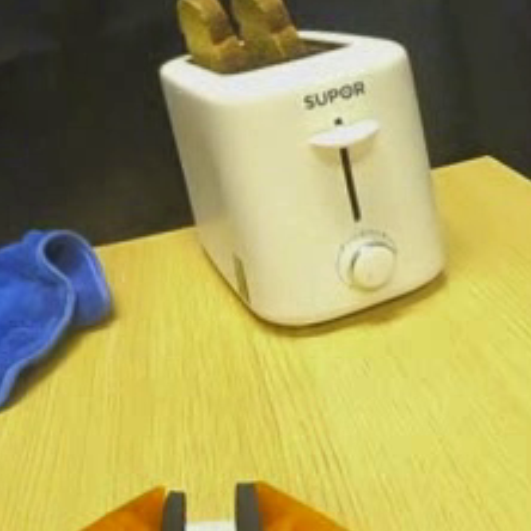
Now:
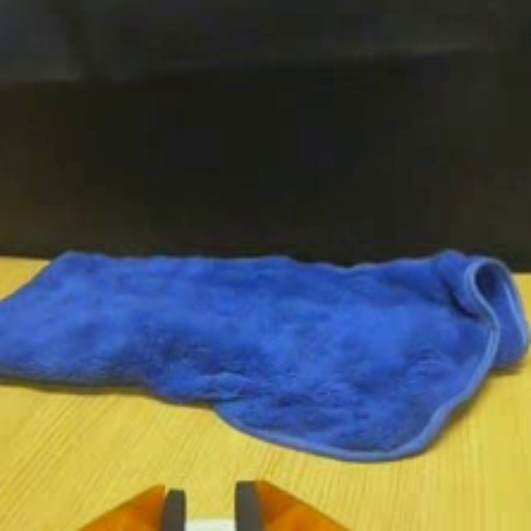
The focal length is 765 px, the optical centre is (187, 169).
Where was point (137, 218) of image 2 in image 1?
out of view
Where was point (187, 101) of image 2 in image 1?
out of view
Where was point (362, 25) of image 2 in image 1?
out of view
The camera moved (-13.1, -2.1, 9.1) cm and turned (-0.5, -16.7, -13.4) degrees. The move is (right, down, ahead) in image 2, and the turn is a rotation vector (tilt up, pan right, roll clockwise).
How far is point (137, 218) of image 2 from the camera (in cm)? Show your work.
In image 1: out of view, so can't triangulate
Depth ≈ 65.2 cm
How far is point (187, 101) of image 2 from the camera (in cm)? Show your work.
In image 1: out of view, so can't triangulate
Depth ≈ 61.2 cm
